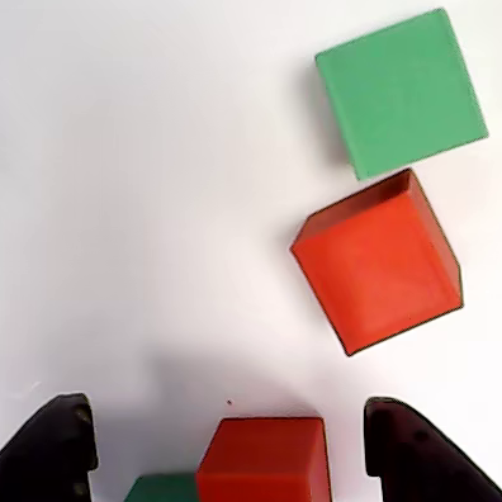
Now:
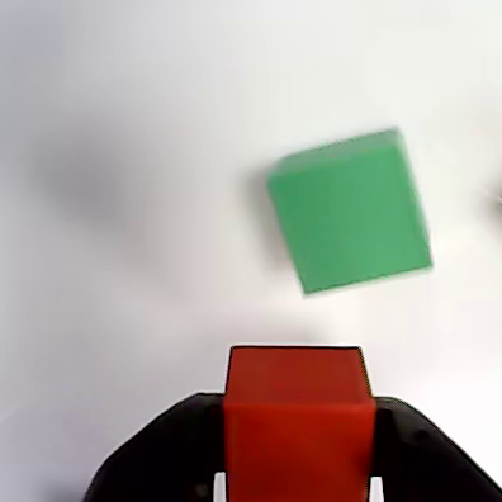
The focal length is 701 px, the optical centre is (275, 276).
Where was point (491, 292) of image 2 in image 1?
out of view
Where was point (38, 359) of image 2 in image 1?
[77, 273]
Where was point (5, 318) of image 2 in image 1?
[43, 232]
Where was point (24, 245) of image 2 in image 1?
[64, 152]
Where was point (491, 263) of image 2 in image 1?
out of view
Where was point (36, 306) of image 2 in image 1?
[75, 215]
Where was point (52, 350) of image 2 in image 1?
[92, 262]
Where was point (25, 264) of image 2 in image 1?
[65, 172]
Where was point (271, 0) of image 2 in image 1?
out of view
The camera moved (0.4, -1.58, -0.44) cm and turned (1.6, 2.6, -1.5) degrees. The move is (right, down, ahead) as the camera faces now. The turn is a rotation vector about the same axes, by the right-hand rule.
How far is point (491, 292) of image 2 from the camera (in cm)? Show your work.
Match in image 1: out of view, so can't triangulate
Depth by eye ≈ 12.0 cm
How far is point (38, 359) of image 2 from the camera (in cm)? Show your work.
Match in image 1: (77, 273)
Lens distortion: too large to triangulate
Depth by eye ≈ 14.2 cm
